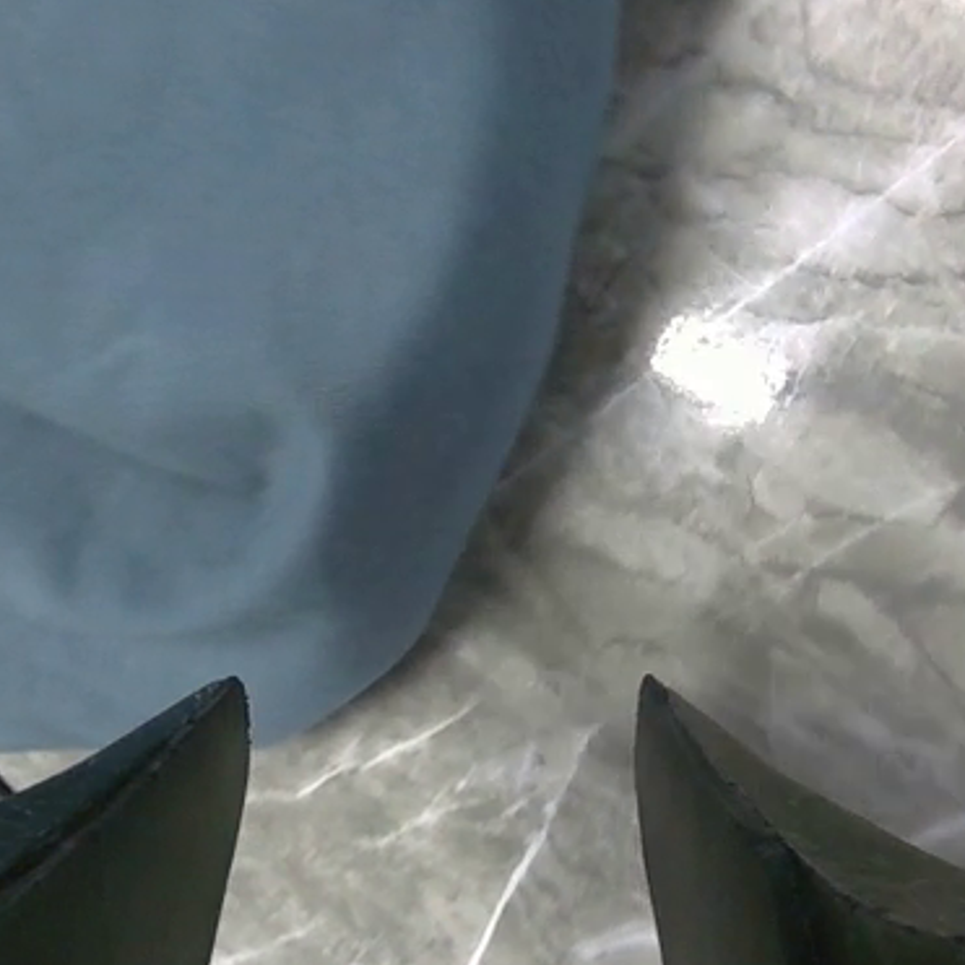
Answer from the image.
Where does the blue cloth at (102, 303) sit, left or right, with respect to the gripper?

For the blue cloth at (102, 303), it's left.

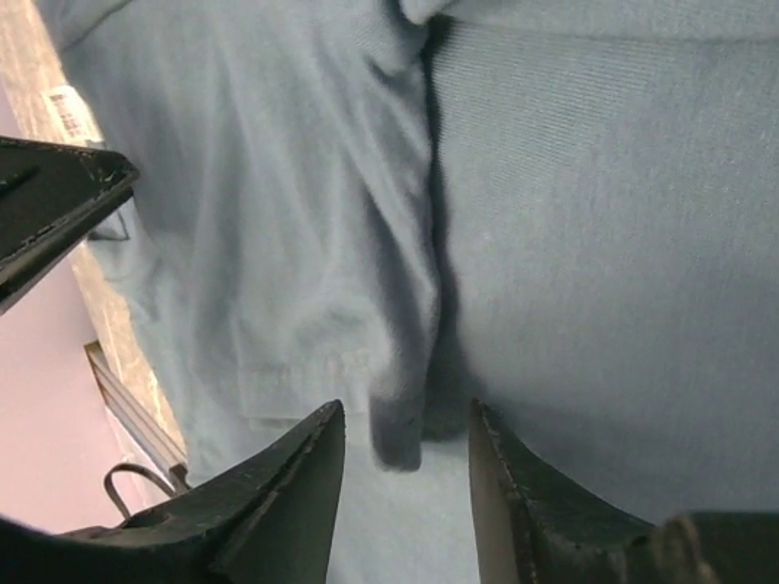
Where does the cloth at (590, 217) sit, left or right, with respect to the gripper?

For the cloth at (590, 217), it's right.

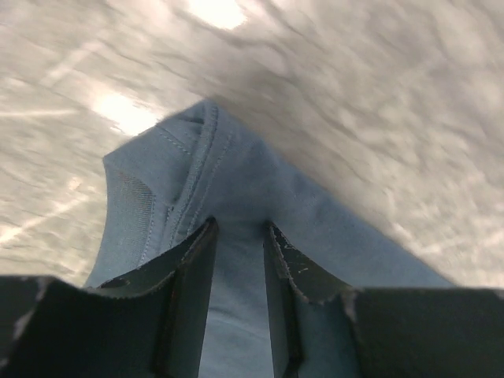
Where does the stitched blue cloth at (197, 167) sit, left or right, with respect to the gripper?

For the stitched blue cloth at (197, 167), it's left.

